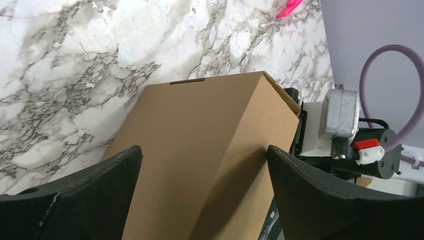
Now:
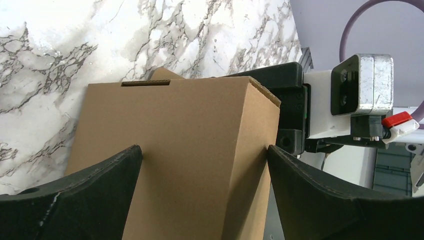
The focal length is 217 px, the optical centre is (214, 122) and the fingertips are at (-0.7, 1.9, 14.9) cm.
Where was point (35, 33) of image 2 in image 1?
[122, 52]
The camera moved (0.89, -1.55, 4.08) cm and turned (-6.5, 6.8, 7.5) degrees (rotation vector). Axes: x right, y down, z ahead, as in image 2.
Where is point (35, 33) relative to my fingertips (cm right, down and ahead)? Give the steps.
Match in image 1: (122, 52)
Lens distortion: small
Corrected for the turn = (122, 52) rotated by (6.5, -6.8, -7.5) degrees = (74, 34)
Shift in x = 74 - 35 = 39 px
Pixels from centre = 74 - 214 = -140 px
Depth = (focal length * move right - pixels from centre * move ahead) / shift = (217 * 0.89 - (-140) * 4.08) / 39 = (193.13 - (-571.2)) / 39 = 764.33 / 39 = 19.6 cm
Right of the camera = (x - centre x) * depth / focal length = (35 - 214) * 19.6 / 217 = -16.2 cm
Down from the camera = (y - centre y) * depth / focal length = (33 - 122) * 19.6 / 217 = -8.0 cm
Offset = (right, down, depth) - fingertips = (-16.2, -8.0, 19.6) - (-0.7, 1.9, 14.9) = (-15.5, -9.9, 4.7) cm
Between the fingers? no
